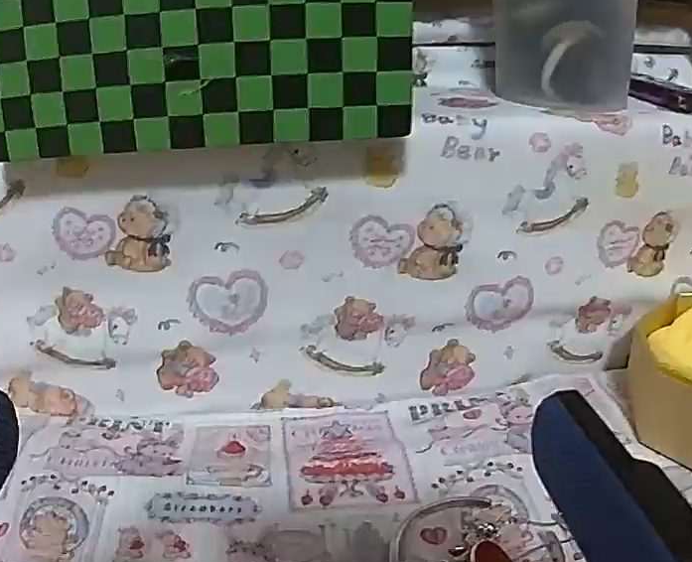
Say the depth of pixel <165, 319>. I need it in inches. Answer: 10.9 inches
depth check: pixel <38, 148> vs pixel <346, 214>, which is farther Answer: pixel <346, 214>
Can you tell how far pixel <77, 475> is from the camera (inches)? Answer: 9.5 inches
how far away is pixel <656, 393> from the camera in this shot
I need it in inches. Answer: 10.4 inches
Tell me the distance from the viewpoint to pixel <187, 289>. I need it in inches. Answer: 10.8 inches
